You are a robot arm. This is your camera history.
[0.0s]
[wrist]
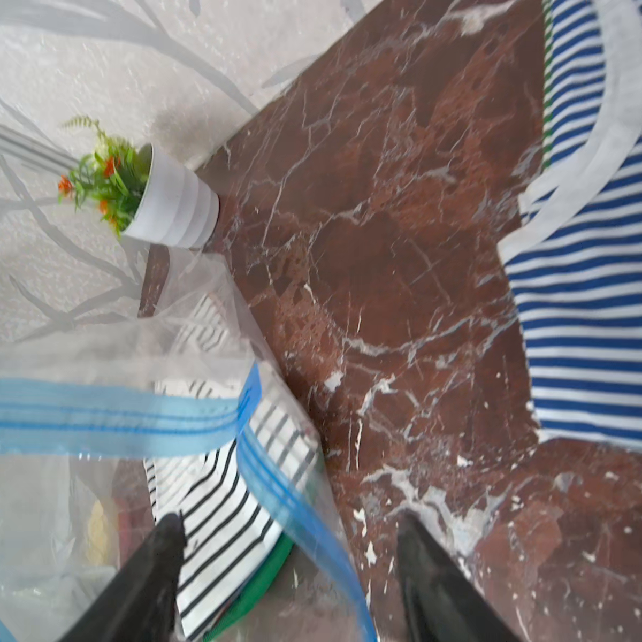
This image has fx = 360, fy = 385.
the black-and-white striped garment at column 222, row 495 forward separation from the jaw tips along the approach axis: 0.175 meters
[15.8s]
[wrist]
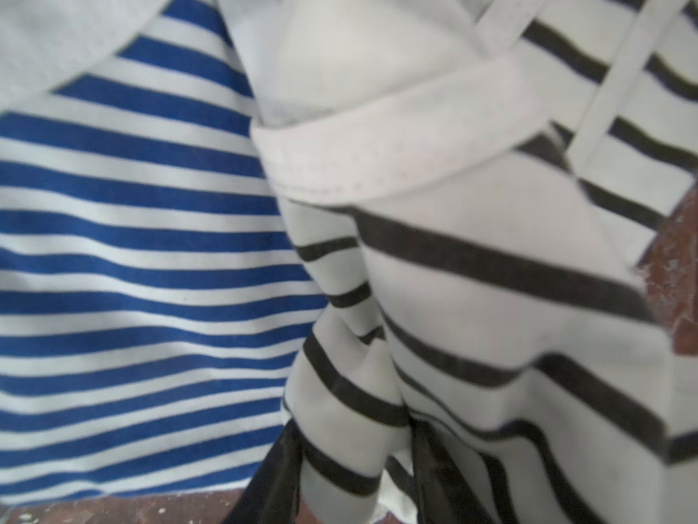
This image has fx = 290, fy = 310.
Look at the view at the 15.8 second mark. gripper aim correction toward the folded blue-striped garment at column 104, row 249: 0.061 meters to the left; 0.059 meters up
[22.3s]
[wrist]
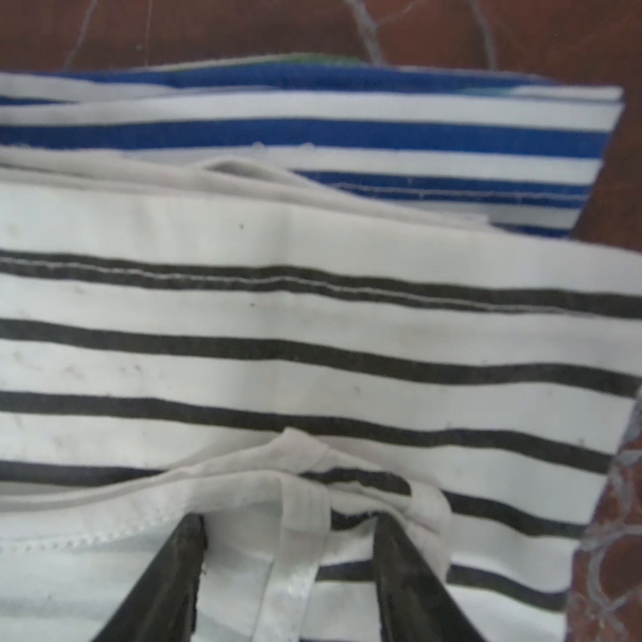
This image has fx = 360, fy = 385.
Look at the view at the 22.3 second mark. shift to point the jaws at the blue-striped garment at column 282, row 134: 0.001 meters to the left; 0.087 meters up
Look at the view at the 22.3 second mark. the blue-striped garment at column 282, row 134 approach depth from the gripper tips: 0.023 meters
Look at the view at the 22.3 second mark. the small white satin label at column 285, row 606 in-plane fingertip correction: 0.000 meters to the left; 0.007 meters down
